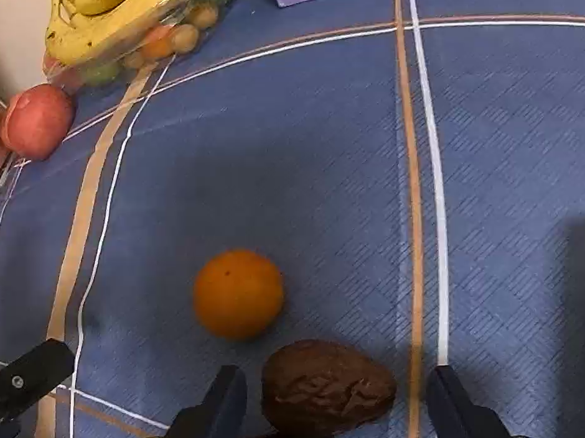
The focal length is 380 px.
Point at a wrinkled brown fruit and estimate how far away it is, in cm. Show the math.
Pixel: (319, 387)
Edges: (262, 387), (396, 387)
Size in the image = 396 - 262 = 134 px
True size ≈ 4.3 cm
Distance from the camera = focal length · true size / size in the image = 380 · 4.3 / 134 = 12.2 cm
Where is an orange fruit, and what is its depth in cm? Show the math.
Pixel: (239, 287)
Edges: (238, 249), (238, 340)
Size in the image = 340 - 249 = 91 px
True size ≈ 3.5 cm
Distance from the camera = focal length · true size / size in the image = 380 · 3.5 / 91 = 14.6 cm
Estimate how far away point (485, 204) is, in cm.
14.0
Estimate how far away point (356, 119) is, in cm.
17.3
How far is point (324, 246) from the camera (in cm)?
15.7
